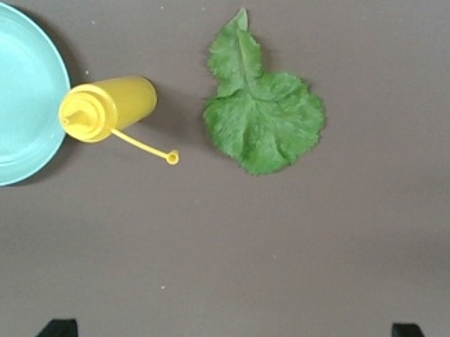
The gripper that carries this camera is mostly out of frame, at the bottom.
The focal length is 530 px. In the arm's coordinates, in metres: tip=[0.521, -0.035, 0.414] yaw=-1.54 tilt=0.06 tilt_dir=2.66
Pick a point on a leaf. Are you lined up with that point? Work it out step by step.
Leaf: at (266, 118)
Where the gripper would land: (272, 133)
Gap right in the image ≈ -0.007 m
Gap up in the image ≈ 0.015 m
Image right, in the arm's axes = (cos(yaw), sin(yaw)) = (cos(-1.54), sin(-1.54)) = (0.031, -1.000)
Image up, in the arm's axes = (-sin(yaw), cos(yaw)) = (1.000, 0.031)
Move = gap right × image right + gap up × image up = -0.007 × (0.031, -1.000) + 0.015 × (1.000, 0.031) = (0.015, 0.007) m
New position = tip + move = (0.521, -0.035) + (0.015, 0.007) = (0.536, -0.028) m
Distance to move = √(0.015² + 0.007²) = 0.017 m
Lined up (within 0.02 m)? 0.017 < 0.02, so yes
